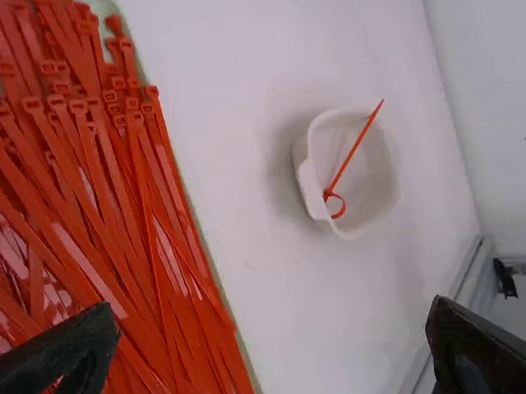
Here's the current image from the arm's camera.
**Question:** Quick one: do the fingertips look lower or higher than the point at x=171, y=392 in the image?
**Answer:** higher

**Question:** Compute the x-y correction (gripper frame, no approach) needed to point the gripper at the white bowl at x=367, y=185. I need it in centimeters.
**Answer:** 14.0 centimeters right, 11.1 centimeters down

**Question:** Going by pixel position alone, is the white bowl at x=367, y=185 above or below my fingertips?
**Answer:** above

